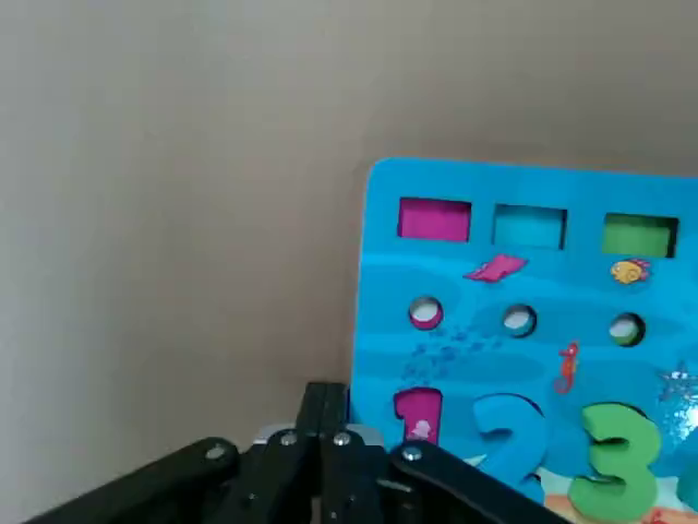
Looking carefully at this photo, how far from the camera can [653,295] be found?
0.455ft

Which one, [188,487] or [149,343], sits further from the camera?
[149,343]

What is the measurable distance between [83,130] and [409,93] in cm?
12.1

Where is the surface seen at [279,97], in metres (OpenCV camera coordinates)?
(-0.026, -0.061, 0.152)

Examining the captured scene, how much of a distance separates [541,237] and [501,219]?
0.015 metres

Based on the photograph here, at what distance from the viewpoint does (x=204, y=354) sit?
0.527 feet

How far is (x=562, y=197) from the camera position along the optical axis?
0.450 ft

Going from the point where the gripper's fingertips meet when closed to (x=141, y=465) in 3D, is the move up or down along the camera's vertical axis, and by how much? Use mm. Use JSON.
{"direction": "down", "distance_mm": 27}

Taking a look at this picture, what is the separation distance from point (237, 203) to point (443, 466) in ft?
0.363

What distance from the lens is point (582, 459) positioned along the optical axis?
0.144 m

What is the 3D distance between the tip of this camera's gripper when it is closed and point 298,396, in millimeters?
12

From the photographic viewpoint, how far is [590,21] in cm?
14.4

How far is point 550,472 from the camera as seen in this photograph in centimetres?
14.5

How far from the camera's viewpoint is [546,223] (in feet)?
0.461

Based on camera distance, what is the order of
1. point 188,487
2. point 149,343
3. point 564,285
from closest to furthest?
point 188,487, point 564,285, point 149,343

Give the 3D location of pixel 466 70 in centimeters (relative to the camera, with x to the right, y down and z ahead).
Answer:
(4.0, -6.9, 14.7)

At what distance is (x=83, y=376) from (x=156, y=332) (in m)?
0.035

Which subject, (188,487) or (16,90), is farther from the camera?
(16,90)

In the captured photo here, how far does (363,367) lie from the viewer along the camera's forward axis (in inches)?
5.61

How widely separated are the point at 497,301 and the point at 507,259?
1.4 centimetres

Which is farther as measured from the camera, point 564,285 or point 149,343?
point 149,343

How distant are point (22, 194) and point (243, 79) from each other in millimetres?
96

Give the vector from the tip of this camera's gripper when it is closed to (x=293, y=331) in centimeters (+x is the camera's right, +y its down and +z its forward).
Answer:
(-1.3, -2.7, 0.2)

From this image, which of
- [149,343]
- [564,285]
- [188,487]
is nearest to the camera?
[188,487]

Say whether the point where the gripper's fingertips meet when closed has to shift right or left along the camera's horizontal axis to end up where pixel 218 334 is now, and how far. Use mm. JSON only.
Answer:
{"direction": "left", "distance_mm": 42}

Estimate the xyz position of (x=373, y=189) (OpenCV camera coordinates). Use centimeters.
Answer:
(0.7, -2.6, 13.8)

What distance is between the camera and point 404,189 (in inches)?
5.42
